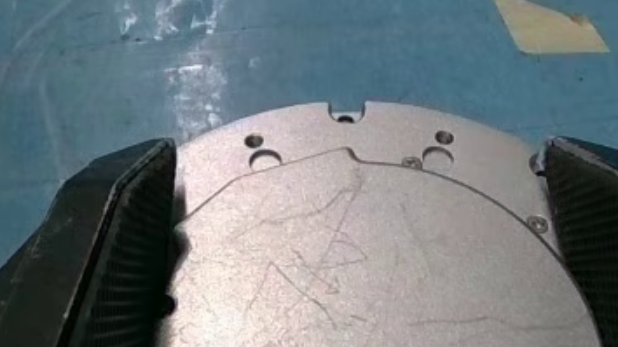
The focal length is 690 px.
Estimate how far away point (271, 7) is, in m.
0.199
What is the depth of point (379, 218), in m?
0.094
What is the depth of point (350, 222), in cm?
9.4
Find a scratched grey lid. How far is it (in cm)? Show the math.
Position in the image: (381, 344)
Edge pixels: (177, 309), (585, 309)
Size in the image = 585 − 177 = 408 px
Physical size ≈ 5.0 cm
Depth = focal length × physical size ÷ size in the image = 690 × 5.0 ÷ 408 = 8.5 cm
